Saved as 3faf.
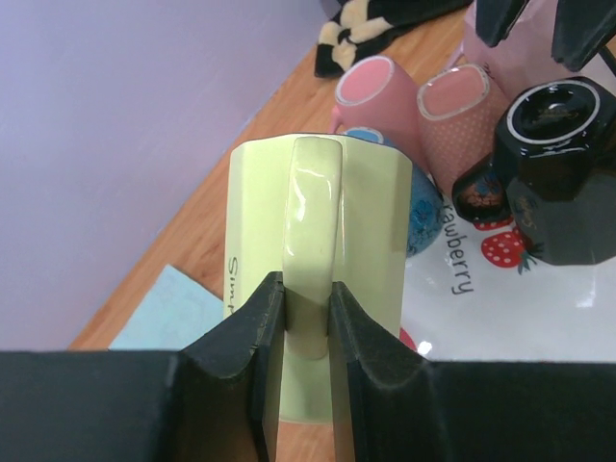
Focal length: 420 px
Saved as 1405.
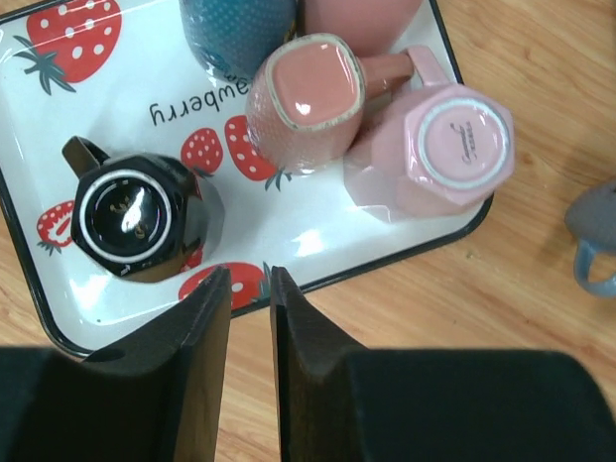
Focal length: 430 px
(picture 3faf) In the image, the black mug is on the right.
